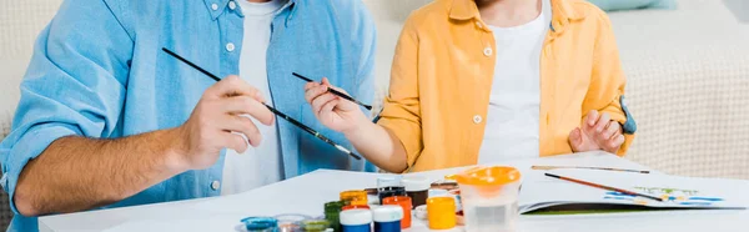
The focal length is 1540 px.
> Could you tell me how long the paintbrush @ [271, 110] is in the real world?
0.27 m
> How far does the camera sit from the paintbrush @ [271, 110]?
1.79 m
